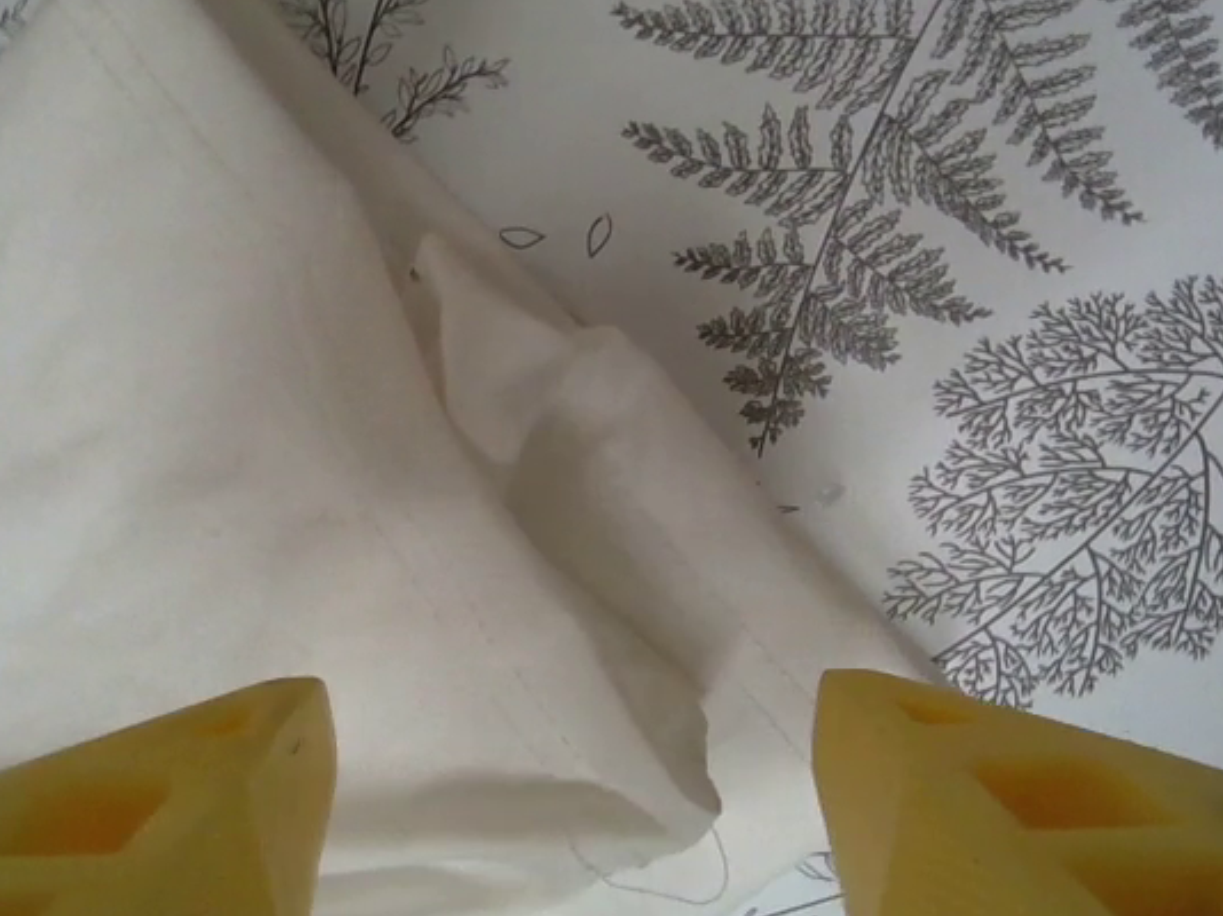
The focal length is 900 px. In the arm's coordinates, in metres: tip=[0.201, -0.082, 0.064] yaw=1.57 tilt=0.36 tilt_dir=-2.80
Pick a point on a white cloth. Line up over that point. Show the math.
White cloth: pixel (147, 461)
Where the gripper would land: (601, 602)
Error right in the picture ~ -0.078 m
Error up in the picture ~ 0.017 m
Picture right, in the arm's axes = (cos(yaw), sin(yaw)) = (cos(1.57), sin(1.57)) = (0.001, 1.000)
Picture up, in the arm's axes = (-sin(yaw), cos(yaw)) = (-1.000, 0.001)
Move = error right * picture right + error up * picture up = -0.078 * (0.001, 1.000) + 0.017 * (-1.000, 0.001) = (-0.017, -0.078) m
Target = tip + move = (0.201, -0.082) + (-0.017, -0.078) = (0.184, -0.160) m
Length of the move = sqrt((-0.017)**2 + (-0.078)**2) = 0.080 m
Lined up before moving (within 0.02 m)? 0.080 >= 0.02, so no
